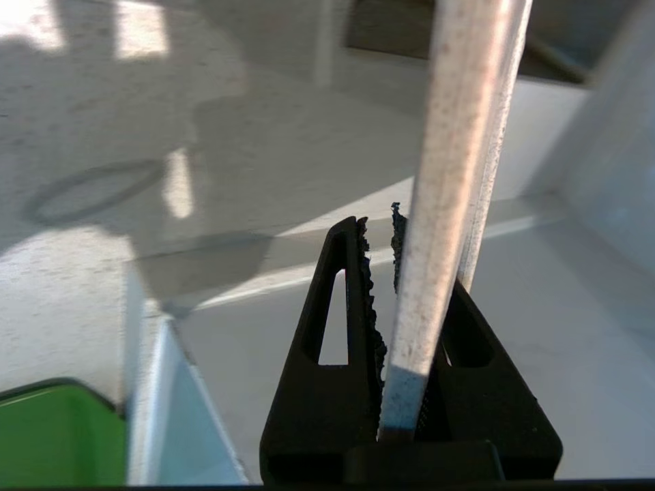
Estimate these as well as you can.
Looking through the camera, the point at <608, 39> is about 541 millimeters away.
The picture puts the point at <572, 55> at a depth of 536 millimeters.
The picture puts the point at <649, 86> at a depth of 547 millimeters.
The point at <545, 125> and the point at <649, 86> are 148 millimeters apart.
From the viewpoint of this photo, the point at <615, 106> is 594 millimeters away.
The distance from the camera to the point at <598, 48> is 545 millimeters.
The actual distance between the point at <572, 55> and the point at <593, 40> is close to 36 millimeters.
